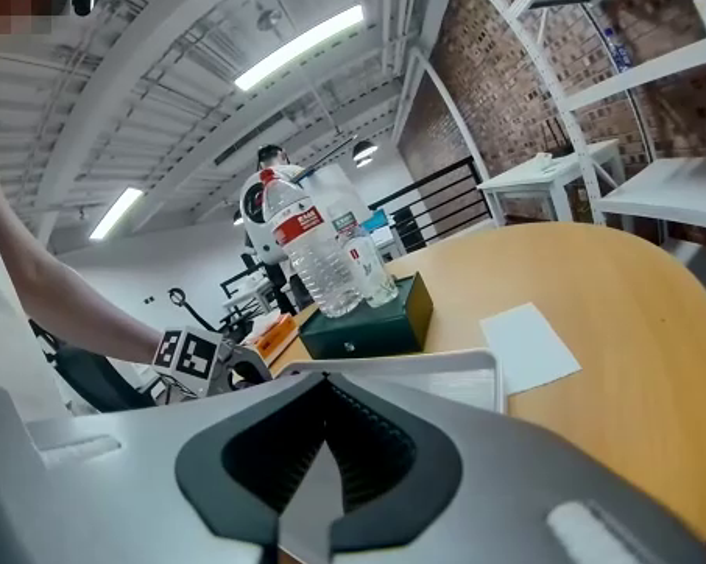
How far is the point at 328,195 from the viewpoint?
1.768 feet

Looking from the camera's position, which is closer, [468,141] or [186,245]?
[468,141]

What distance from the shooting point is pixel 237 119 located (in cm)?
236.7

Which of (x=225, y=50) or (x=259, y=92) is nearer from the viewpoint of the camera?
(x=225, y=50)

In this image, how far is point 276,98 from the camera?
228.7 cm

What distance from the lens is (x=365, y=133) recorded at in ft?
13.288

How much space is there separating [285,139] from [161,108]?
2303 millimetres

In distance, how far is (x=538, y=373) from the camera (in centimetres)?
22.4

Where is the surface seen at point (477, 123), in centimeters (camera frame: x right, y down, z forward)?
(147.4, -176.9, 221.1)

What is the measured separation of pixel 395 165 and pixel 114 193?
4715 millimetres

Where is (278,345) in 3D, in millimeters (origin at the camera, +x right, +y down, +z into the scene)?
(-194, 169, 595)

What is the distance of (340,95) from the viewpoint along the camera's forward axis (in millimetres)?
3045

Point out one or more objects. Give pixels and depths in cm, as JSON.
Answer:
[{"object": "tray", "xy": [451, 373], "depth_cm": 27.8}]

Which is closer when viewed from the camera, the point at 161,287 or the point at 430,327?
the point at 430,327

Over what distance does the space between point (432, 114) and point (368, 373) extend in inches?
151.69

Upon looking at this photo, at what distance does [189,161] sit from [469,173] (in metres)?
3.855

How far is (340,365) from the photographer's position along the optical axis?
0.391 m

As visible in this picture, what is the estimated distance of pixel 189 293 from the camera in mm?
3620
